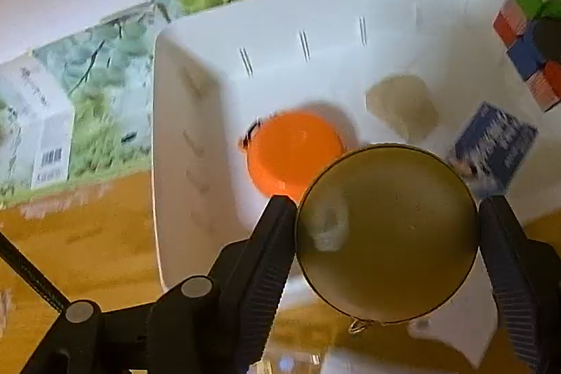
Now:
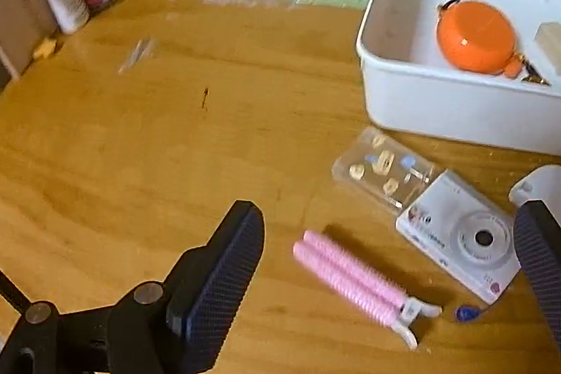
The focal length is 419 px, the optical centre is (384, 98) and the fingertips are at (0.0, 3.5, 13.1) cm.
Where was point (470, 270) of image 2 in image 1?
out of view
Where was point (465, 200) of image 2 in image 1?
out of view
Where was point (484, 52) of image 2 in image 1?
[309, 179]
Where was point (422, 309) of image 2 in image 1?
out of view
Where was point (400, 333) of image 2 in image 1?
out of view
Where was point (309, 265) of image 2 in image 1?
out of view
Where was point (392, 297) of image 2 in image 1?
out of view
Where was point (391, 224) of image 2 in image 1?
out of view
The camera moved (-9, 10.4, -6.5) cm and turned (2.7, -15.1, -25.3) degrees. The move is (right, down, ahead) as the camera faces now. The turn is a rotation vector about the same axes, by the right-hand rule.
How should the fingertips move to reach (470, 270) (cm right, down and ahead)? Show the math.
Same point in image 1: out of view, so can't triangulate
Depth ≈ 25.6 cm
Right of the camera ≈ 5.7 cm
Down from the camera ≈ 11.3 cm
Offset = (right, down, depth) − fingertips = (5.7, 11.3, 25.6) − (0.0, 3.5, 13.1) = (5.7, 7.8, 12.5) cm
Would the fingertips close on that exact spot? no
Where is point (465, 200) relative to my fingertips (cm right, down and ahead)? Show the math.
Same point in image 1: out of view, so can't triangulate
Depth ≈ 29.0 cm
Right of the camera ≈ 5.8 cm
Down from the camera ≈ 7.3 cm
Offset = (right, down, depth) − fingertips = (5.8, 7.3, 29.0) − (0.0, 3.5, 13.1) = (5.8, 3.8, 15.9) cm
Would the fingertips close on that exact spot? no
